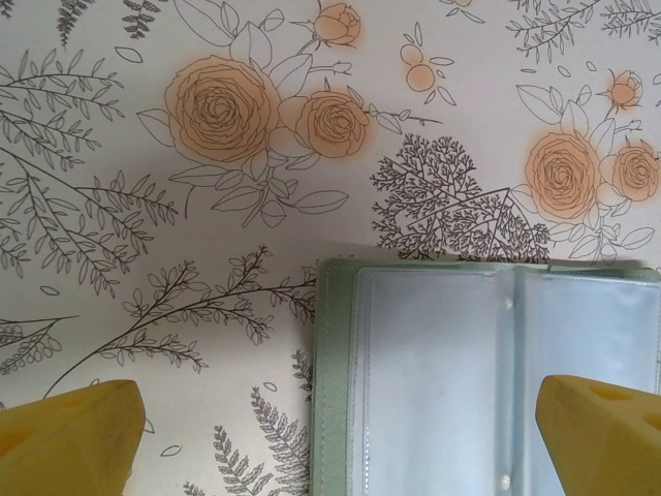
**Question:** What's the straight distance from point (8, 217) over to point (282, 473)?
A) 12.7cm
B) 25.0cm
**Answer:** A

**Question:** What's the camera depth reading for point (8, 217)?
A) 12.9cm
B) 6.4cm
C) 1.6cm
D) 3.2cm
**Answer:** A

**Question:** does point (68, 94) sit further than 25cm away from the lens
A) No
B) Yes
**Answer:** A

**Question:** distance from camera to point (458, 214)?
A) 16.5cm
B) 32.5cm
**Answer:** A

